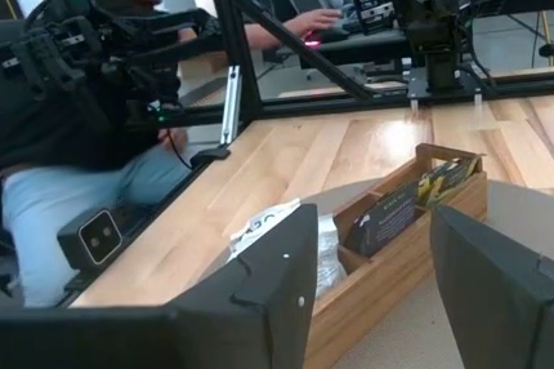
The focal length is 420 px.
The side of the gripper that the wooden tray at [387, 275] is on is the right.
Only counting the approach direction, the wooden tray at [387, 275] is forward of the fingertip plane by 16 cm.
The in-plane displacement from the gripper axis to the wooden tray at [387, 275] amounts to 2 cm right and 14 cm down.
